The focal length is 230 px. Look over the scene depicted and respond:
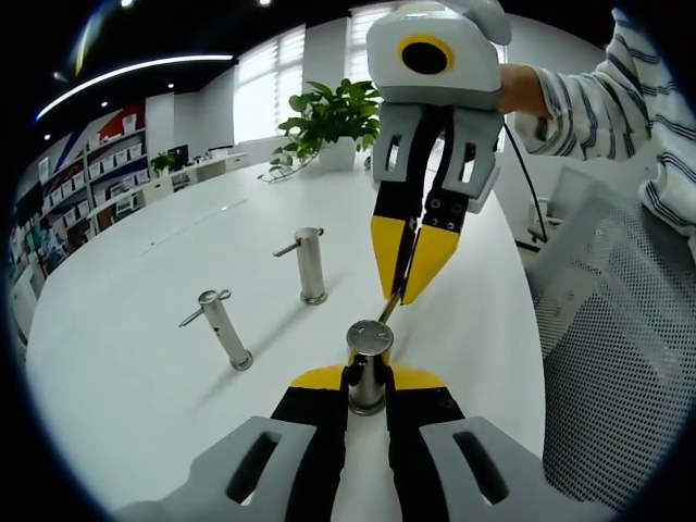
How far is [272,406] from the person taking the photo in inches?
4.59

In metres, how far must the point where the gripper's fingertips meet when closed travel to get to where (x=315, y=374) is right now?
0.03

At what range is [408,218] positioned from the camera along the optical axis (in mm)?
127

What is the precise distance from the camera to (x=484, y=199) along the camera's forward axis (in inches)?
4.29

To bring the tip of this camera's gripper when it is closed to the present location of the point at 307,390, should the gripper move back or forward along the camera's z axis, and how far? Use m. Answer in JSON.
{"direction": "back", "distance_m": 0.038}

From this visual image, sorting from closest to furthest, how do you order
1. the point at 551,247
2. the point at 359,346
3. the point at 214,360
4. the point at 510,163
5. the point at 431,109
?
the point at 359,346, the point at 431,109, the point at 214,360, the point at 551,247, the point at 510,163

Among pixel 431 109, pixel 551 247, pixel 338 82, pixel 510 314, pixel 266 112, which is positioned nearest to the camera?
pixel 431 109

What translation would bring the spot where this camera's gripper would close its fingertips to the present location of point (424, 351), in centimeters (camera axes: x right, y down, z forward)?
(4.2, 0.5, 4.3)

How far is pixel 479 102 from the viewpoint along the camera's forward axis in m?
0.09

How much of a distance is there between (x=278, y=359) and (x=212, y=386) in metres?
0.06

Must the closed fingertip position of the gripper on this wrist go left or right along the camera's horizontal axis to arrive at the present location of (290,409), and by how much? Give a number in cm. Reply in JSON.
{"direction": "left", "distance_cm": 2.8}

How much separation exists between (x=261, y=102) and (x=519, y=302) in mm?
3987

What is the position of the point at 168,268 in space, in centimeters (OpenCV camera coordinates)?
(-27.7, 0.3, 23.9)

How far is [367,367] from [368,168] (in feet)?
2.82

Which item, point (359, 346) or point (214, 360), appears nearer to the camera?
point (359, 346)

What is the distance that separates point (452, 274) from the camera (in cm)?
24.4

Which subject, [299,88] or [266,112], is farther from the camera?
[266,112]

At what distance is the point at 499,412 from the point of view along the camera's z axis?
0.11 metres

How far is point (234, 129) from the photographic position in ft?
10.23

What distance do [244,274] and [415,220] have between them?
0.646 ft

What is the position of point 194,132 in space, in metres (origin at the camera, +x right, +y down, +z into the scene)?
(-3.813, -3.011, 3.465)

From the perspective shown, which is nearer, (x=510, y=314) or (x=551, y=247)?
(x=510, y=314)

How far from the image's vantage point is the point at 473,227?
0.37 meters

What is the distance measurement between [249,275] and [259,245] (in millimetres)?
74

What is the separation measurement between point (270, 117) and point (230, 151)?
1.12m

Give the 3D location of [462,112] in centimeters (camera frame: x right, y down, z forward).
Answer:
(5.7, -8.8, 10.2)

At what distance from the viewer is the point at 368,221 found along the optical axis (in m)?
0.36
